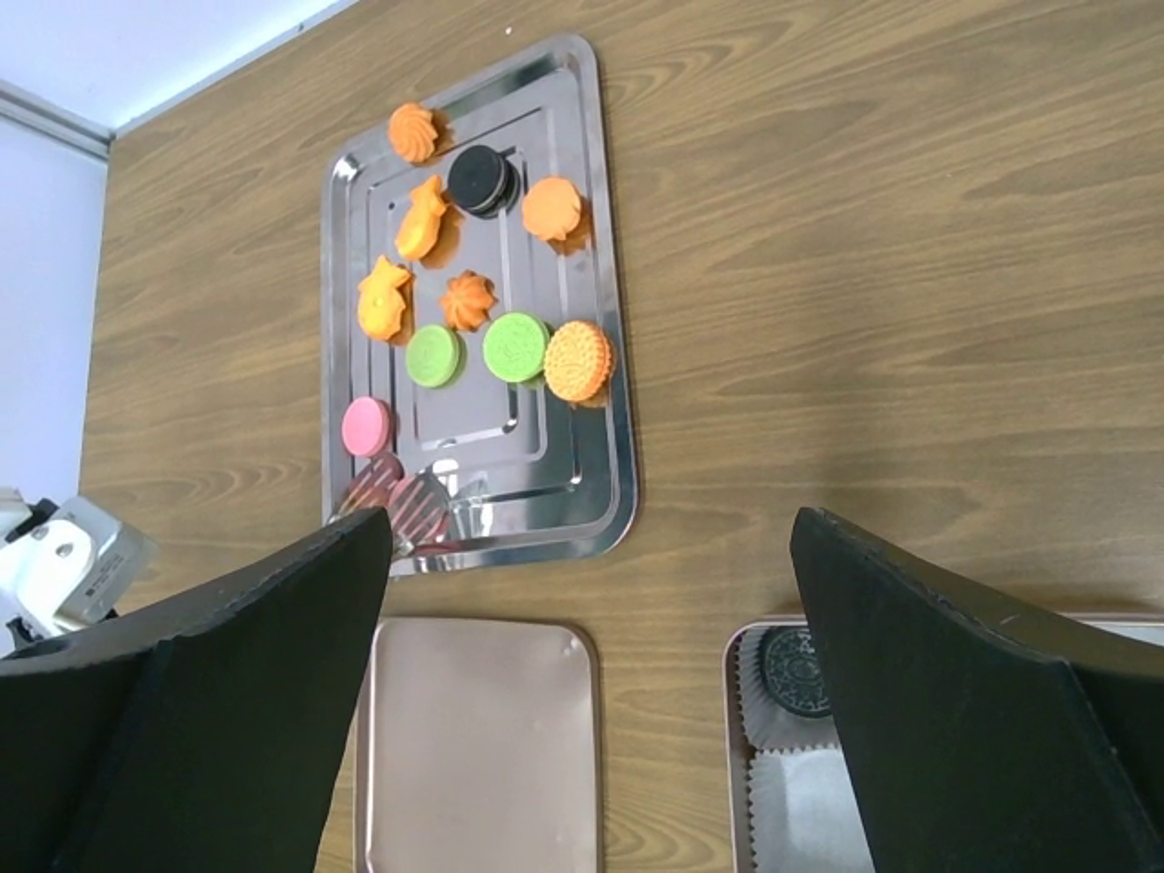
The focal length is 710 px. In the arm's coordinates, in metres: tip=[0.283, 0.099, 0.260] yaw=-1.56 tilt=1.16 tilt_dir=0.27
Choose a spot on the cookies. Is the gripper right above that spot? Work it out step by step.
Cookies: pixel (515, 346)
Spot straight below the gripper: (836, 557)
Error right in the image ≈ -0.184 m
Error up in the image ≈ 0.137 m
Image right, in the arm's axes = (cos(yaw), sin(yaw)) = (cos(-1.56), sin(-1.56)) = (0.011, -1.000)
Image up, in the arm's axes = (-sin(yaw), cos(yaw)) = (1.000, 0.011)
Move = error right · image right + error up · image up = -0.184 · (0.011, -1.000) + 0.137 · (1.000, 0.011) = (0.135, 0.186) m
Goal = tip + move = (0.283, 0.099) + (0.135, 0.186) = (0.418, 0.285) m
Length of the move = √(0.135² + 0.186²) = 0.230 m
Lined up (within 0.02 m)? 0.230 ≥ 0.02, so no
